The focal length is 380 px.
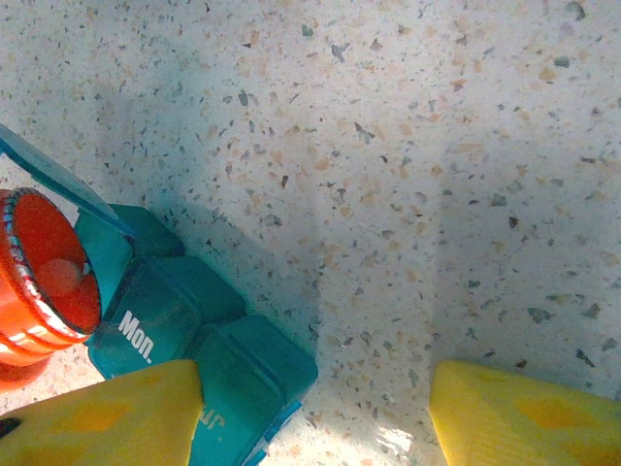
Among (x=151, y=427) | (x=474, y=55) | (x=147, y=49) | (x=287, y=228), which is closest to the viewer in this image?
(x=151, y=427)

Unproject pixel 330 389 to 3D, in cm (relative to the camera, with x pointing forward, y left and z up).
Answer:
(10.4, -0.5, -4.2)

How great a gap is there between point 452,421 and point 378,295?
33mm

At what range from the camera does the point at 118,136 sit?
5.43 inches

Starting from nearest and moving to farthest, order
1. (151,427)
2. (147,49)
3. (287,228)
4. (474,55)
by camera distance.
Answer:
(151,427) → (474,55) → (287,228) → (147,49)

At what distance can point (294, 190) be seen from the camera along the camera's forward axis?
108 millimetres

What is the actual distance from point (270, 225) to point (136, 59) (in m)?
0.081

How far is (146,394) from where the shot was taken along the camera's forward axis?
0.235 ft

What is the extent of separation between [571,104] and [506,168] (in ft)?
0.059

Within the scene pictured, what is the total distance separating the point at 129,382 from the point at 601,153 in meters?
0.108

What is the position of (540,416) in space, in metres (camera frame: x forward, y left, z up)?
(0.071, -0.043, -0.034)

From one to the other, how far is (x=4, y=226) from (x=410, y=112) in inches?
3.84

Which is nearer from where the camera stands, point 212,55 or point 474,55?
point 474,55

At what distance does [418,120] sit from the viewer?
0.093 metres

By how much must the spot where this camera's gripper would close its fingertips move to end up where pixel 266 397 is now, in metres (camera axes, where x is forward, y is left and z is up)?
(-0.003, 0.012, -0.003)

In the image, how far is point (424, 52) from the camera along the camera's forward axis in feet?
0.303

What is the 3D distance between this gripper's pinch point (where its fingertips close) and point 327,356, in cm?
1.2

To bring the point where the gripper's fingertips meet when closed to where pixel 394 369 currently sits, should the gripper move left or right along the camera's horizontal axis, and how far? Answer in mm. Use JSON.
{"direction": "right", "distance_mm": 20}

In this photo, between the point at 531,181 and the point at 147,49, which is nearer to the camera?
the point at 531,181

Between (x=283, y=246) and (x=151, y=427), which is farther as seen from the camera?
(x=283, y=246)

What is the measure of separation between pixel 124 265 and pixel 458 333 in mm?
90

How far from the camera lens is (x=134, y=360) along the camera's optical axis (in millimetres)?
102

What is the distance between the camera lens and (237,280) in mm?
117

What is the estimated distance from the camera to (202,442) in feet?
0.312

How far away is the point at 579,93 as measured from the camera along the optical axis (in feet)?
0.260

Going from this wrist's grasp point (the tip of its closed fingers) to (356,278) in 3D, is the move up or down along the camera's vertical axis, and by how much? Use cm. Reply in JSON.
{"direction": "up", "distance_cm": 2.4}

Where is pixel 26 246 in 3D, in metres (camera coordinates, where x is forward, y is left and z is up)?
(0.085, 0.065, -0.002)
